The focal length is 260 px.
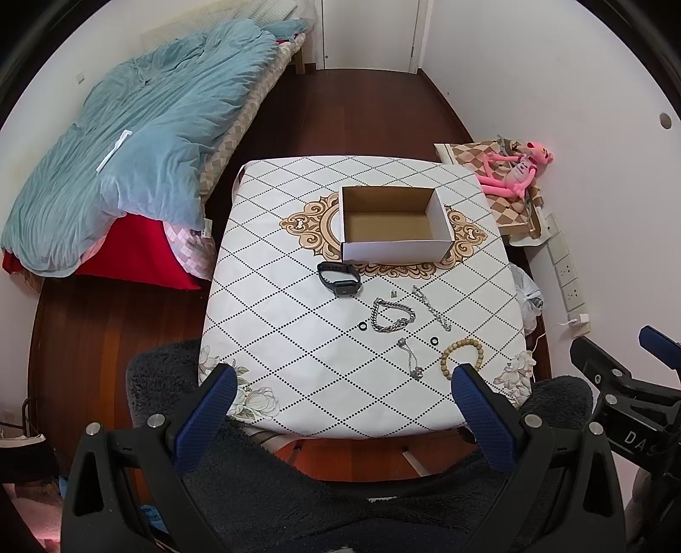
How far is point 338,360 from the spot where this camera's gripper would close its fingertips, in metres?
0.265

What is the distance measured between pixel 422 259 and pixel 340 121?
1351 mm

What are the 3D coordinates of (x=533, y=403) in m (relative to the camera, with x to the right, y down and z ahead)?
(0.326, 0.196, 0.328)

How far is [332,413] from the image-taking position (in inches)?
13.87

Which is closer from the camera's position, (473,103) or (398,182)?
(398,182)

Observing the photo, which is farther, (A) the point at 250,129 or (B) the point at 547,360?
(A) the point at 250,129

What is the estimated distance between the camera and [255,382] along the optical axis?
0.368m

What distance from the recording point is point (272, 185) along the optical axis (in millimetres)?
526

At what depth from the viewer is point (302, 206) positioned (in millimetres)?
501

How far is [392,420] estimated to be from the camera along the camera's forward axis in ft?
1.144

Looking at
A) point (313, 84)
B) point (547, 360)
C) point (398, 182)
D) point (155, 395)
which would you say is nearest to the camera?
point (155, 395)

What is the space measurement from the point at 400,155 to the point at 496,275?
105.5cm

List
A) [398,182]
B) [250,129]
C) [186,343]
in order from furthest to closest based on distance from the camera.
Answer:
[250,129] > [398,182] > [186,343]

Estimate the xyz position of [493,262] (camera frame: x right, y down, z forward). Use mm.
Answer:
(300, -53, 456)

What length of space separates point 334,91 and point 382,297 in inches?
74.72

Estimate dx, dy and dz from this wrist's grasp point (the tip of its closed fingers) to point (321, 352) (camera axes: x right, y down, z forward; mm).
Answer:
(-32, 62, 259)

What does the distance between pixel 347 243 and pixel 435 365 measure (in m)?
0.233

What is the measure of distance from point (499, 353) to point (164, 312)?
3.667ft

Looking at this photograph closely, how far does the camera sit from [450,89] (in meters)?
1.316

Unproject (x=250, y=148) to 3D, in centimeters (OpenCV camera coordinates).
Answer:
(-52.3, -79.4, 125.6)

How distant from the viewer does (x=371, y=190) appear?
44.2cm

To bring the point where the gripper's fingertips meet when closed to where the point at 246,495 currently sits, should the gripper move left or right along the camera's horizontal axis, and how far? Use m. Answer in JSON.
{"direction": "left", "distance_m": 0.116}

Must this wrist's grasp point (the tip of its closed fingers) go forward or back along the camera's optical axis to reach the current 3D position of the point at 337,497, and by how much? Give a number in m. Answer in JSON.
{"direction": "forward", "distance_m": 0.127}

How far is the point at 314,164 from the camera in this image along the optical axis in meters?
0.554

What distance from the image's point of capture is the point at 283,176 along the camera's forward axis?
538mm

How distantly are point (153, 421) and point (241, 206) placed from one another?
1.683 ft
